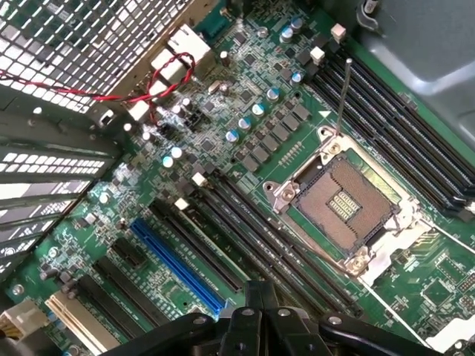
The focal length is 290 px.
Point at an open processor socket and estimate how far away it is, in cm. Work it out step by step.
Location: (343, 199)
Edge pixels: (307, 246), (384, 168)
Apparent span = √((384 - 307)² + (246 - 168)²) = 110 px
Actual span ≈ 7.9 cm
Depth = focal length · actual span / apparent span = 290 · 7.9 / 110 = 20.8 cm
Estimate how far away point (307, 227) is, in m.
0.212
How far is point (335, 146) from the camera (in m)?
0.206
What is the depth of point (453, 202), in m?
0.202
